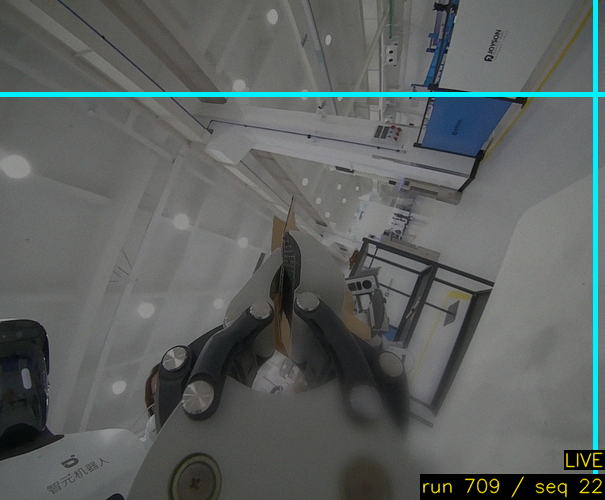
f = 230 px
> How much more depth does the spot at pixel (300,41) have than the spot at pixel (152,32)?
1.41 m.
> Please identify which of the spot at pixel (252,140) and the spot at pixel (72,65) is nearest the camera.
The spot at pixel (72,65).
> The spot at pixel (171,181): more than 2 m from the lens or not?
Yes.
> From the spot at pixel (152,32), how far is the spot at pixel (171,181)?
1.64 m.
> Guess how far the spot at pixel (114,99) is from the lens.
2.39 m.
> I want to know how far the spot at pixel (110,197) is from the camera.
2.64 m.
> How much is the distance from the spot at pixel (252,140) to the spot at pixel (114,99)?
1.66 m.
